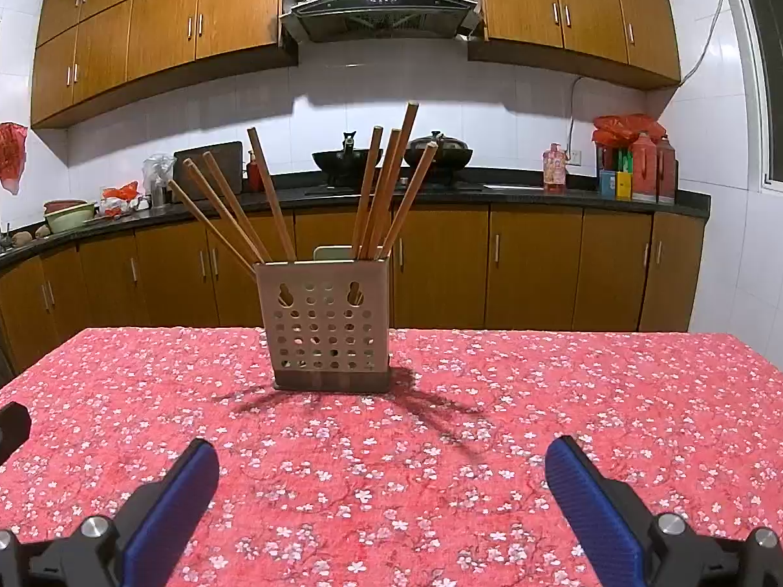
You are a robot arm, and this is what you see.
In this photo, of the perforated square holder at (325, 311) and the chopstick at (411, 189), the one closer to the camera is the chopstick.
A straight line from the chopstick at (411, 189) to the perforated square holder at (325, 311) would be 0.146 m long.
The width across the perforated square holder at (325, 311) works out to 0.128 m.
